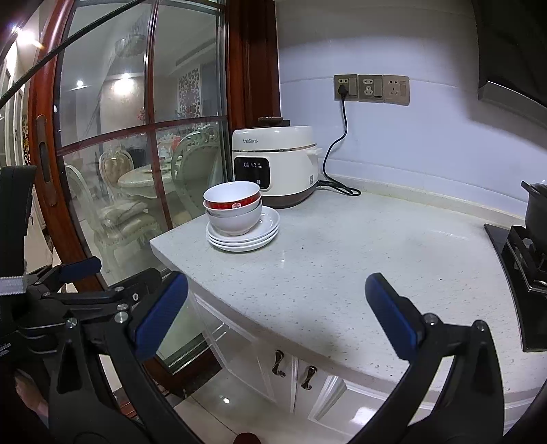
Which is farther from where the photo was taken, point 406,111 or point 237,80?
point 237,80

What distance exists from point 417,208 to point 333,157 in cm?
31.3

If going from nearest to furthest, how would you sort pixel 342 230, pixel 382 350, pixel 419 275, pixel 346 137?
pixel 382 350
pixel 419 275
pixel 342 230
pixel 346 137

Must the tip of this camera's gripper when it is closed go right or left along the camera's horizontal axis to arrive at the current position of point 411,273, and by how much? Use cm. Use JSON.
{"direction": "right", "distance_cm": 20.0}

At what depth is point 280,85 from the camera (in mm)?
666

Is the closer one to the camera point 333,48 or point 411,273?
point 411,273

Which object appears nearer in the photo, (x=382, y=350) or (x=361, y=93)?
(x=382, y=350)

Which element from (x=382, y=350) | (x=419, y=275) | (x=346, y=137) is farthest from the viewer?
(x=346, y=137)

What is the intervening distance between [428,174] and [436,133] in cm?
13.0

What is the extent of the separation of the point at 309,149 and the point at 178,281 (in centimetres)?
43.1

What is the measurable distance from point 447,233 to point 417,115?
345mm

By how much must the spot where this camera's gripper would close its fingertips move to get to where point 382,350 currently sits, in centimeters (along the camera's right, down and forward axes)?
(10.1, 8.7, 2.3)

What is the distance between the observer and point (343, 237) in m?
0.369

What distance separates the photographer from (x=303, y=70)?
1.955 feet

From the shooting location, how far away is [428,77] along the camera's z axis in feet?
1.234

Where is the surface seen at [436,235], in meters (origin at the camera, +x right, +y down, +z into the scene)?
(0.351, 0.033, 0.359)

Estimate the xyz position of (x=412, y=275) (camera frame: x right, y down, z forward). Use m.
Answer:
(0.200, 0.080, 0.251)

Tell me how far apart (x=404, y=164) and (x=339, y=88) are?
309 mm

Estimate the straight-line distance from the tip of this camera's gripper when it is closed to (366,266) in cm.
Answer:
20.8

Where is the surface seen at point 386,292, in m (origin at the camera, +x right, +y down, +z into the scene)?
(0.053, 0.034, 0.086)

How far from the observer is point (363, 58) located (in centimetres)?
46.8

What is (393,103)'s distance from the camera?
478 millimetres

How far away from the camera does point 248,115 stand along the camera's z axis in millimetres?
736

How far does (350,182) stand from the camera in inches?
25.09

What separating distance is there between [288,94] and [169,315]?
773 millimetres

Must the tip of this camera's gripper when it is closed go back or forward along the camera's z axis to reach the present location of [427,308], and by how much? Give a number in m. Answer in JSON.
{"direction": "forward", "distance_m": 0.058}

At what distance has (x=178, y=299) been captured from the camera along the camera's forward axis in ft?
0.294
